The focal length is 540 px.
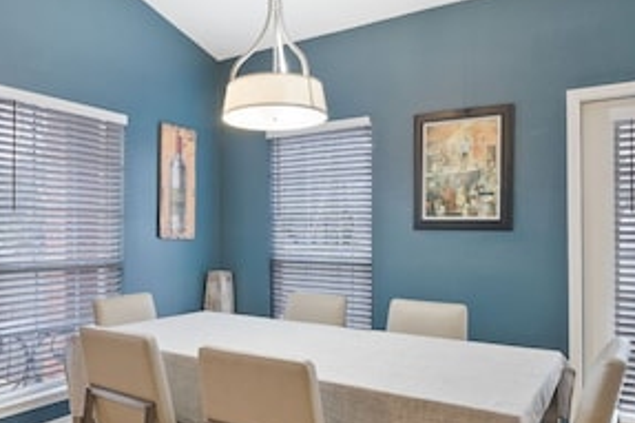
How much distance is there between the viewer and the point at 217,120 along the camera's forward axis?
14.8 feet

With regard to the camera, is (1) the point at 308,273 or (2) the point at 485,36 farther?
(1) the point at 308,273

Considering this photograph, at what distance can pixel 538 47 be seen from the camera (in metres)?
3.25

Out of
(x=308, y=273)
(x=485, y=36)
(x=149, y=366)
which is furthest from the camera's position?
(x=308, y=273)

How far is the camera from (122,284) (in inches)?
145

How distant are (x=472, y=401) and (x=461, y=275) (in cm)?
195

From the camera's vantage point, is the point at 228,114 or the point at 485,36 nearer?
the point at 228,114

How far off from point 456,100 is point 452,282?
1.15 meters

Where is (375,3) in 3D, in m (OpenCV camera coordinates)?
(0.36, -1.35, 3.61)

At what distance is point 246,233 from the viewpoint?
172 inches

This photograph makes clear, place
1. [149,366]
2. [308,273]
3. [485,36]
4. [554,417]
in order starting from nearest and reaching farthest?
1. [149,366]
2. [554,417]
3. [485,36]
4. [308,273]

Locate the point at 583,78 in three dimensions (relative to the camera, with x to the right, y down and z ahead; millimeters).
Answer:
(1457, -727, 3117)

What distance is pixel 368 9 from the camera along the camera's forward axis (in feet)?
12.0

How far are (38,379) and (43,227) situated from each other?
0.96 metres

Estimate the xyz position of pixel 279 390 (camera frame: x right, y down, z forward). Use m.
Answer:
(-0.11, 0.50, 1.46)

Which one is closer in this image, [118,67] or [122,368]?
[122,368]

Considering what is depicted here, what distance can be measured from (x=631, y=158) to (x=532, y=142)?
1.65 ft

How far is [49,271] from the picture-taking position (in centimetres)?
326

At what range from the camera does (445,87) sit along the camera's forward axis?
11.6 feet

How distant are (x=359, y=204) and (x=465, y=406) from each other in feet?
8.01

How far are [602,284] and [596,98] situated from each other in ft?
3.34

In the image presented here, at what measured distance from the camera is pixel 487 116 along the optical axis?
3364 millimetres

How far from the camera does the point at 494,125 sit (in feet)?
11.0
